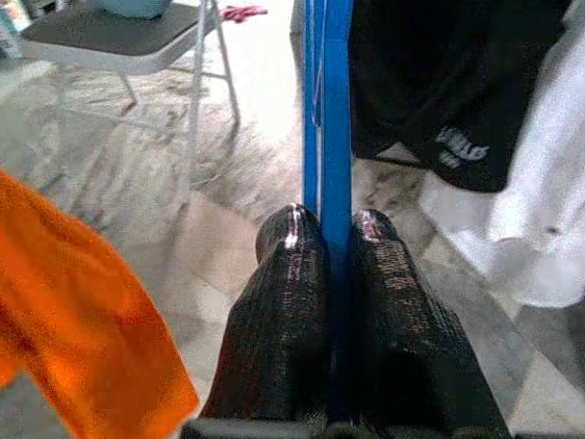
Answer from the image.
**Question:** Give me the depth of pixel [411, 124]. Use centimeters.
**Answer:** It's roughly 72 centimeters from the lens.

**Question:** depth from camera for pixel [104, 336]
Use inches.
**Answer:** 14 inches or so.

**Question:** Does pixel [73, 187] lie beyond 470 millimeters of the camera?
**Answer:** yes

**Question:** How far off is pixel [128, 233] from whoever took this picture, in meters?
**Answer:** The depth is 1.03 meters.

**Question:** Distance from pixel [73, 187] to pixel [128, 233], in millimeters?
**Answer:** Best guess: 244 millimeters.

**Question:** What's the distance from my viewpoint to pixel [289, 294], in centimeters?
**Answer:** 6 centimeters, roughly.

